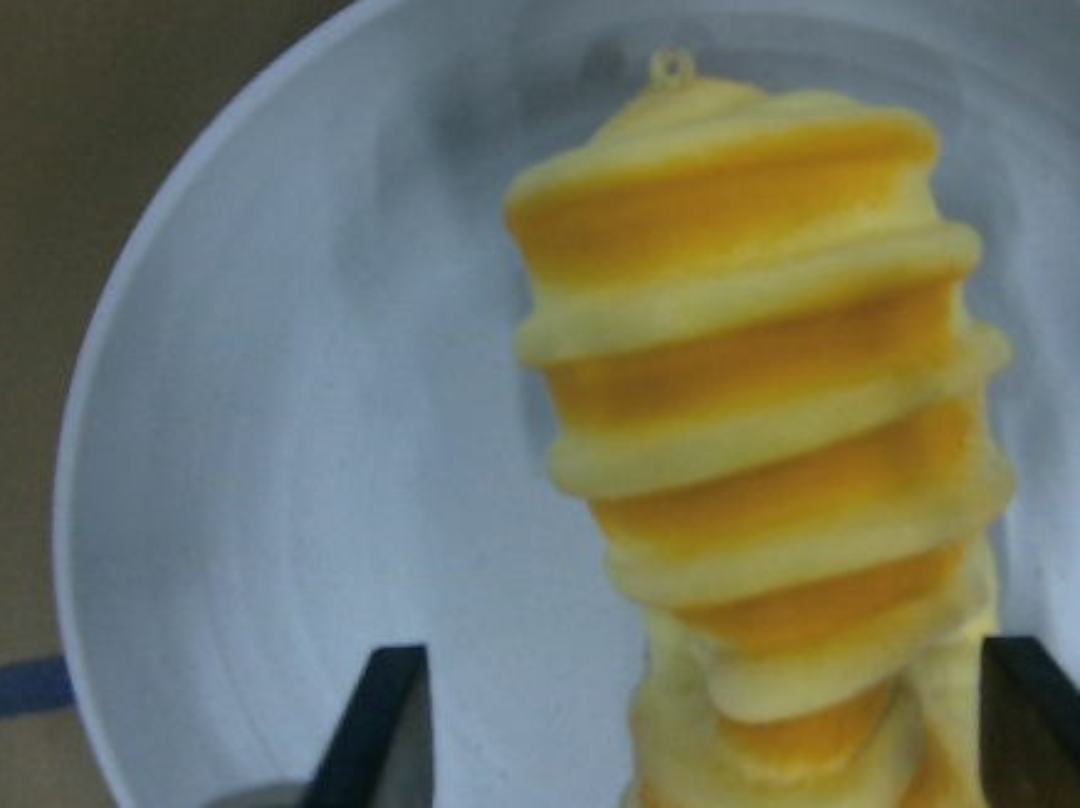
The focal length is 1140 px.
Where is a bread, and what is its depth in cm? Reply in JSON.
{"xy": [772, 473], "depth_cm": 13.9}
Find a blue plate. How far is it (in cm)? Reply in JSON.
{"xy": [290, 426], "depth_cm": 18.8}
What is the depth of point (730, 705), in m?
0.144
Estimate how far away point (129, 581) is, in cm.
17.8
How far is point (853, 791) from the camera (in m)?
0.146
